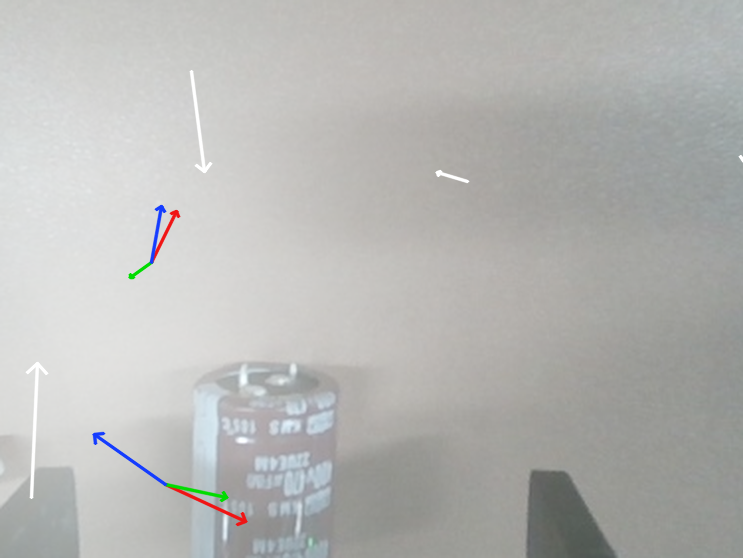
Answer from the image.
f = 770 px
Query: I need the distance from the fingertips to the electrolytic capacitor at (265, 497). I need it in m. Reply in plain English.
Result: The gap is 0.021 m.
